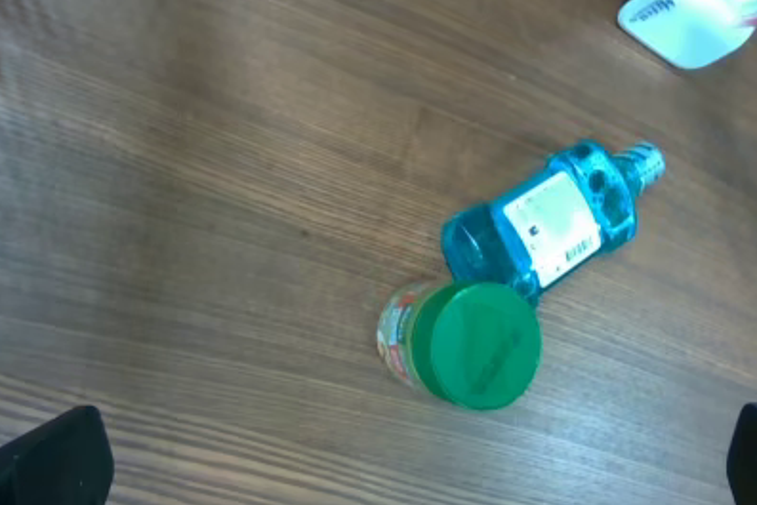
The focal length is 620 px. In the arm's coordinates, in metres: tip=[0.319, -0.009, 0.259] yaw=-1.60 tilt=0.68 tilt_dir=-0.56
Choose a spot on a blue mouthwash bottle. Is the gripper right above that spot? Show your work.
Blue mouthwash bottle: at (525, 237)
Going straight down, the gripper lands at: (233, 331)
Gap right in the image ≈ 0.170 m
Gap up in the image ≈ 0.058 m
Image right, in the arm's axes = (cos(yaw), sin(yaw)) = (cos(-1.60), sin(-1.60)) = (-0.029, -1.000)
Image up, in the arm's axes = (-sin(yaw), cos(yaw)) = (1.000, -0.029)
Move = gap right × image right + gap up × image up = 0.170 × (-0.029, -1.000) + 0.058 × (1.000, -0.029) = (0.053, -0.172) m
New position = tip + move = (0.319, -0.009) + (0.053, -0.172) = (0.372, -0.181) m
Length of the move = √(0.053² + (-0.172)²) = 0.180 m
Lined up (within 0.02 m)? 0.180 ≥ 0.02, so no
